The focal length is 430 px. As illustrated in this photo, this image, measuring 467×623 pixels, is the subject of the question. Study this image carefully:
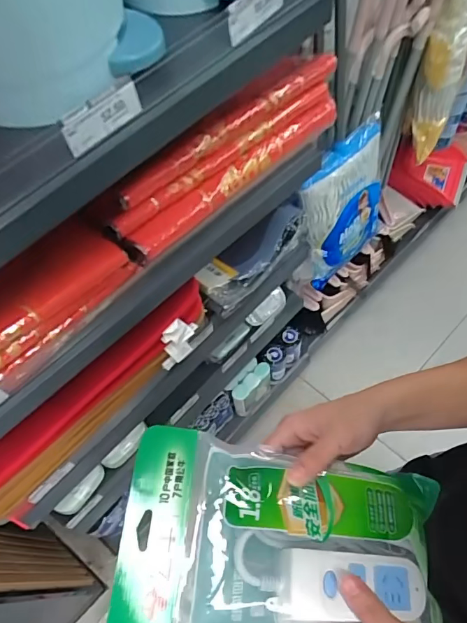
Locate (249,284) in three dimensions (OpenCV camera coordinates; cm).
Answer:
(4.4, -3.7, 98.9)

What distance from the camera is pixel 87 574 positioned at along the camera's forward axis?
1.221m

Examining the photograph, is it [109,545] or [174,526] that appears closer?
[174,526]

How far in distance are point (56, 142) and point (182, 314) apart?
394 mm

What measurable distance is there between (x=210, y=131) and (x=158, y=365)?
420 mm

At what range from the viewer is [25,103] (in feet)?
1.933

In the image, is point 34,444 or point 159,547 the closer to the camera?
point 159,547

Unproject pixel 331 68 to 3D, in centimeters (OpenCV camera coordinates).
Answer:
(17.5, -38.1, 84.5)

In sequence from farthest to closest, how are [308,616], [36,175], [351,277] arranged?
[351,277] > [36,175] > [308,616]

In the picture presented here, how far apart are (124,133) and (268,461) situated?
42.5cm

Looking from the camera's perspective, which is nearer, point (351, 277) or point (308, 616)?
point (308, 616)

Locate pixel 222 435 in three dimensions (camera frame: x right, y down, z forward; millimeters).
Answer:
(-31, 436, 1413)

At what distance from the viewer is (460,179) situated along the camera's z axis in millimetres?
1848

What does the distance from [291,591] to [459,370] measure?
0.260 metres

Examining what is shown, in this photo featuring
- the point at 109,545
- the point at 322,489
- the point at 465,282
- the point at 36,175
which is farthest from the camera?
the point at 465,282

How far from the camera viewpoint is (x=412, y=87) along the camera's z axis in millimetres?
1194

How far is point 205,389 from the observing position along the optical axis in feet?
3.966

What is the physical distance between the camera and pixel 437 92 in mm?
1207

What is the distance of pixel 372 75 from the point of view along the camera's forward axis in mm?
1061

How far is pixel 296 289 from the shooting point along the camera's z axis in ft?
4.673

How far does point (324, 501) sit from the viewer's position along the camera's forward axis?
315mm

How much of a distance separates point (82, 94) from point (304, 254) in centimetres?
68.3

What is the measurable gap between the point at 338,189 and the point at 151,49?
23.15 inches
